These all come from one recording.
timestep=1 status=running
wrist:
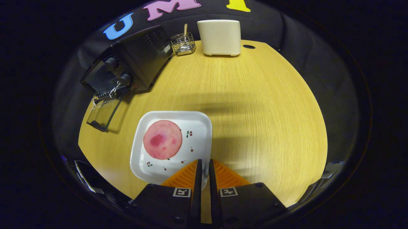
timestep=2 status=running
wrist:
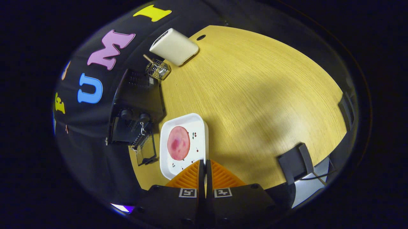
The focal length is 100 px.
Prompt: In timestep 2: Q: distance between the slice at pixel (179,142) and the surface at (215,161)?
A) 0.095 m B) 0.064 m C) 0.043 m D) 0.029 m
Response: A

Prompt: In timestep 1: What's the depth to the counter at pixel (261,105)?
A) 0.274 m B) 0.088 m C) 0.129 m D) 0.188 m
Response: D

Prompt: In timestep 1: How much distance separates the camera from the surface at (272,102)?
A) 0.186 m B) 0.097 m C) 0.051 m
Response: A

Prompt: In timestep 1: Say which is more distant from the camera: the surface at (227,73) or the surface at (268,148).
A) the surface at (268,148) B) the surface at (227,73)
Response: B

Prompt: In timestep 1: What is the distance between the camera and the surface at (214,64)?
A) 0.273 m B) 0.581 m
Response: A

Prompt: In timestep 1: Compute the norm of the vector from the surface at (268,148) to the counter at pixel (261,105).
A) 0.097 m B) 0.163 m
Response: A

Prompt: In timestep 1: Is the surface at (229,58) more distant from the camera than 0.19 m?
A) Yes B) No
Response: A

